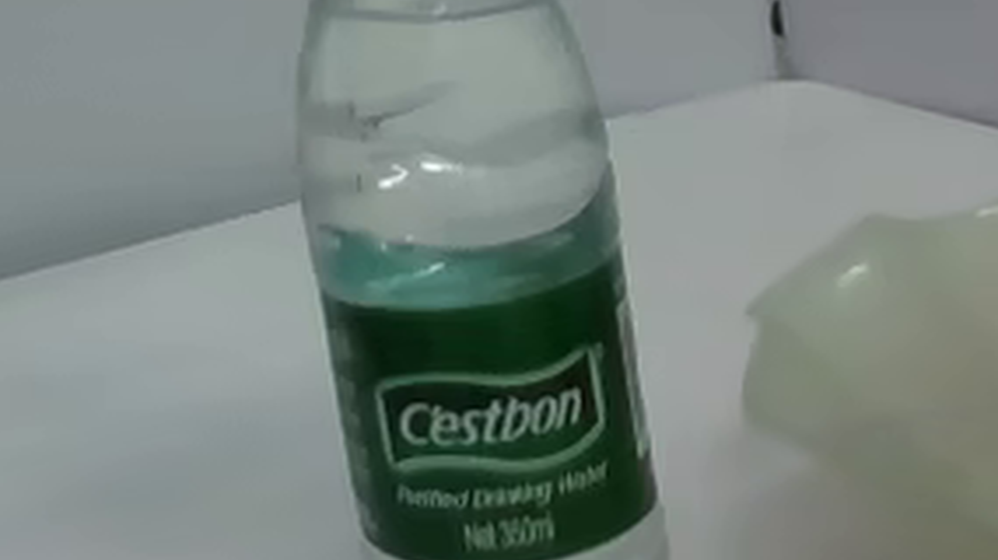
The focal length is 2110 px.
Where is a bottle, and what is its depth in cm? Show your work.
Location: (449, 120)
Opposite edges: (318, 272), (616, 228)
Size in pixels = sqrt((616 - 318)^2 + (272 - 228)^2) = 301 px
Real size ≈ 6.0 cm
Depth = focal length * real size / size in pixels = 2110 * 6.0 / 301 = 42.1 cm
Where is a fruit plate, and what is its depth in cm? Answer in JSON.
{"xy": [926, 362], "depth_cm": 52.3}
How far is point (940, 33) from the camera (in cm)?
82.8
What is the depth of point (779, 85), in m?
0.935
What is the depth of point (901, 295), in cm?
53.0
